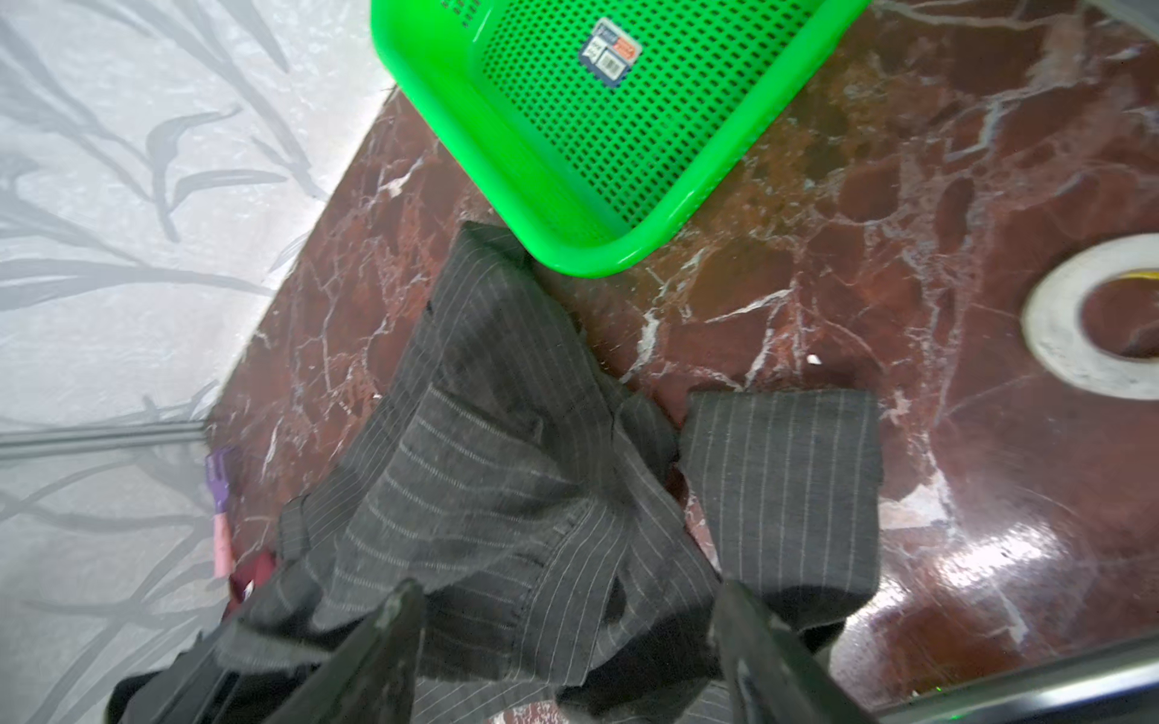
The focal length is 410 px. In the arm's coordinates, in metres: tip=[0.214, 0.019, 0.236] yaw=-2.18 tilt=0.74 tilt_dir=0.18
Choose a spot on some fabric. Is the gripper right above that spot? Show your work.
Fabric: at (492, 491)
Spot straight below the gripper: (730, 456)
Error right in the image ≈ -0.066 m
Error up in the image ≈ 0.003 m
Image right, in the arm's axes = (cos(yaw), sin(yaw)) = (cos(-2.18), sin(-2.18)) = (-0.572, -0.820)
Image up, in the arm's axes = (-sin(yaw), cos(yaw)) = (0.820, -0.572)
Move = error right × image right + error up × image up = -0.066 × (-0.572, -0.820) + 0.003 × (0.820, -0.572) = (0.040, 0.052) m
New position = tip + move = (0.214, 0.019) + (0.040, 0.052) = (0.254, 0.071) m
Distance to move = √(0.040² + 0.052²) = 0.066 m
Lined up (within 0.02 m)? 0.066 ≥ 0.02, so no
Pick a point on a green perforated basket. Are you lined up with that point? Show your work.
Green perforated basket: at (597, 109)
Spot straight below the gripper: (730, 456)
Error right in the image ≈ -0.108 m
Error up in the image ≈ 0.263 m
Image right, in the arm's axes = (cos(yaw), sin(yaw)) = (cos(-2.18), sin(-2.18)) = (-0.572, -0.820)
Image up, in the arm's axes = (-sin(yaw), cos(yaw)) = (0.820, -0.572)
Move = error right × image right + error up × image up = -0.108 × (-0.572, -0.820) + 0.263 × (0.820, -0.572) = (0.277, -0.062) m
New position = tip + move = (0.214, 0.019) + (0.277, -0.062) = (0.491, -0.043) m
Distance to move = √(0.277² + (-0.062)²) = 0.284 m
Lined up (within 0.02 m)? 0.284 ≥ 0.02, so no
